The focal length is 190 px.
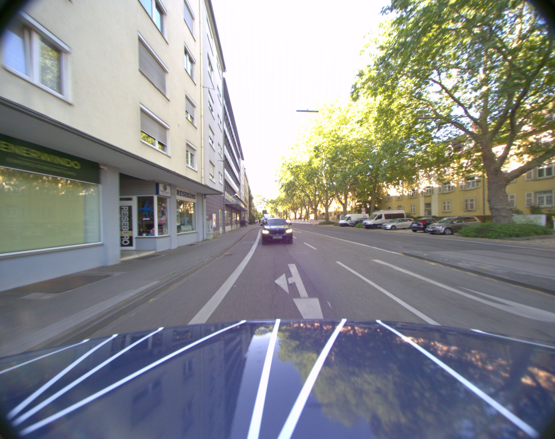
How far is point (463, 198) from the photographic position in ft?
92.1

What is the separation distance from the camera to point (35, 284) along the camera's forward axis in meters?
4.47

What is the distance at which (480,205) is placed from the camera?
1018 inches

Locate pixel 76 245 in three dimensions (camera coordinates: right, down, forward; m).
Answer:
(-6.07, 0.70, 5.86)

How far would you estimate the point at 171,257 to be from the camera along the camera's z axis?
8278 millimetres

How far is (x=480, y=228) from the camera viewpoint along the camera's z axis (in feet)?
47.1

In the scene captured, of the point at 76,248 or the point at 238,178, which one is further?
the point at 238,178

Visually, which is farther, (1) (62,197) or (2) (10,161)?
(1) (62,197)

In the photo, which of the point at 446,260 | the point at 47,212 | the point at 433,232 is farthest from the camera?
the point at 433,232

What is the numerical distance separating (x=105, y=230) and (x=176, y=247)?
13.1ft

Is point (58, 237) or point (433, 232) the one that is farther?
point (433, 232)

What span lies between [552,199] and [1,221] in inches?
1447

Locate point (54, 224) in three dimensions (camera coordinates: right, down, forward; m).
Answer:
(-6.10, 0.07, 5.32)

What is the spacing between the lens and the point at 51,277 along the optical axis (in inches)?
187

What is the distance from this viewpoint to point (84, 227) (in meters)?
6.05

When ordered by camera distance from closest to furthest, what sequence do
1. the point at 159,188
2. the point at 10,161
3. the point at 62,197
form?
1. the point at 10,161
2. the point at 62,197
3. the point at 159,188

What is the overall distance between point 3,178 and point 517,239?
22.6 meters

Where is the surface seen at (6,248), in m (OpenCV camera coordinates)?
(-6.14, 0.60, 4.40)

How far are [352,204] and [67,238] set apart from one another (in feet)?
205

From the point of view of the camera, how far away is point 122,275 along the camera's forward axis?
5564mm

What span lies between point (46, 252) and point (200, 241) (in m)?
7.42

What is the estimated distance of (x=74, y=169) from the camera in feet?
17.4

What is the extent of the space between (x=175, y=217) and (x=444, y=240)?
16.7 metres
